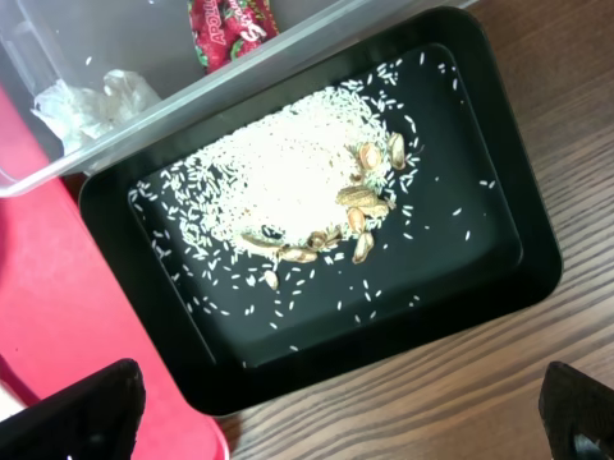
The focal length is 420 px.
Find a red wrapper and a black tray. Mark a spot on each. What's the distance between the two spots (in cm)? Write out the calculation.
Red wrapper: pixel (233, 23), depth ≈ 26.0 cm
Black tray: pixel (477, 279), depth ≈ 29.7 cm
Offset across the image ≈ 23.4 cm
Depth offset = 29.7 - 26.0 = 3.7 cm
Total distance = √(offset across the image² + depth offset²) = √(23.4² + 3.7²) = 23.7 cm
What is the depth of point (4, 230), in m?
0.312
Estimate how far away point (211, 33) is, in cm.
26.1
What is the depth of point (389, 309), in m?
0.306
